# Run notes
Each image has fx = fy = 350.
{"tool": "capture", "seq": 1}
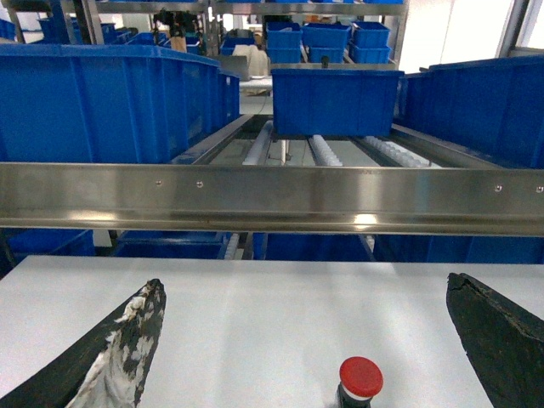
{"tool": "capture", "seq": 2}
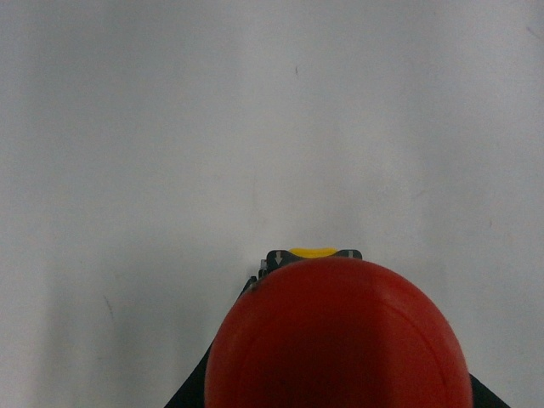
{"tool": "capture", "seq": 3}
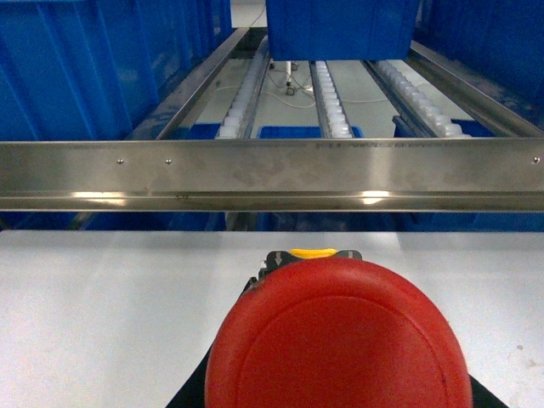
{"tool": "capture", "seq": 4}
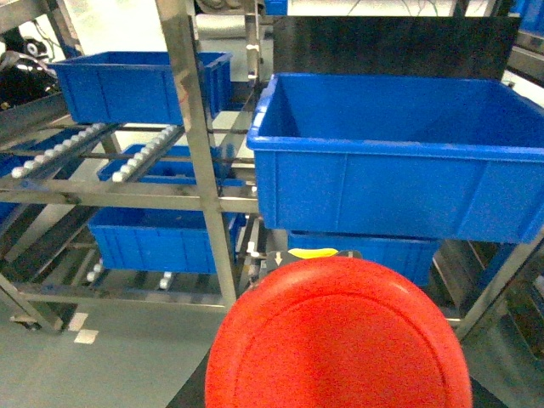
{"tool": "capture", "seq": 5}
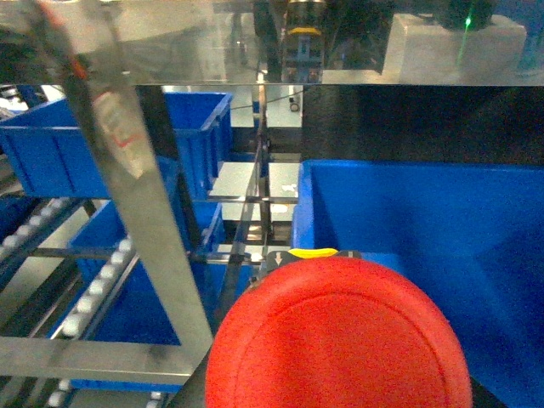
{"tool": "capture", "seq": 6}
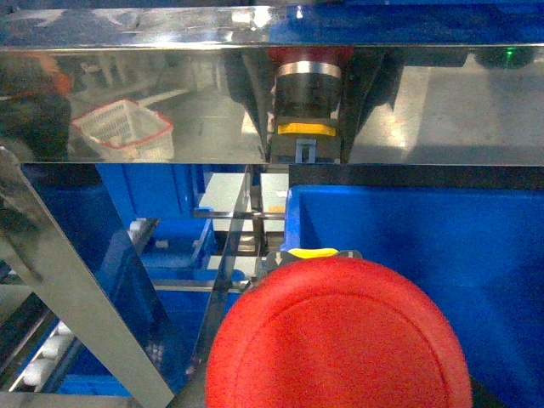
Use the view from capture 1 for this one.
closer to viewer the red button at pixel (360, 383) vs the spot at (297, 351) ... The red button at pixel (360, 383)
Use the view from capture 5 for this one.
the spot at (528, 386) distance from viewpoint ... 412 mm
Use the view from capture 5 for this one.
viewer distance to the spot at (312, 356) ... 68 mm
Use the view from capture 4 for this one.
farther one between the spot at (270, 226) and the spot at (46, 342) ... The spot at (46, 342)
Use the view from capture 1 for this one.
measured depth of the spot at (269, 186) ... 470 mm
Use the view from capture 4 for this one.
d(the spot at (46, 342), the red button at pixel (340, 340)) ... 1395 mm
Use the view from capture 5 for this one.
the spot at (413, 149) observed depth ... 495 mm
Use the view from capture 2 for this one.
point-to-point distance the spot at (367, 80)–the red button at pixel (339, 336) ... 107 mm
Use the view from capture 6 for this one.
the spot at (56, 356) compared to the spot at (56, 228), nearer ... The spot at (56, 228)
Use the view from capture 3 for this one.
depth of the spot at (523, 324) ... 404 mm
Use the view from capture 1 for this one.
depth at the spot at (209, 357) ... 404 mm
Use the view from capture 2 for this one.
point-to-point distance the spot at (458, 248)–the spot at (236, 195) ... 81 mm
